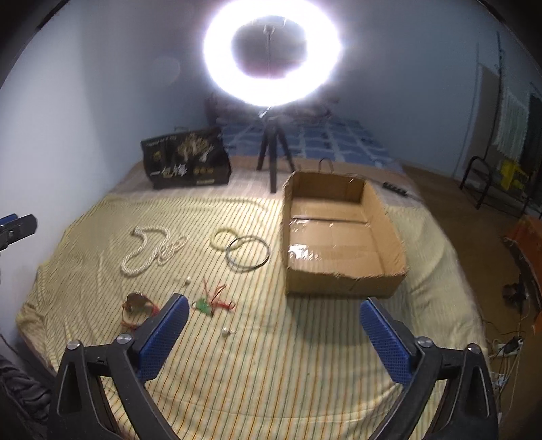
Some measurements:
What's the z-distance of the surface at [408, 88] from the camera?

Around 110.1 centimeters.

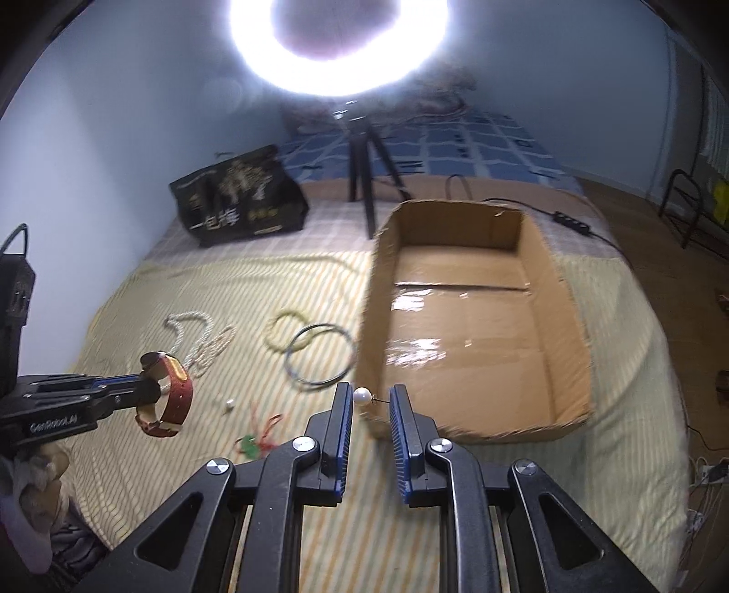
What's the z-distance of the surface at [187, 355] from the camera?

Around 30.1 centimeters.

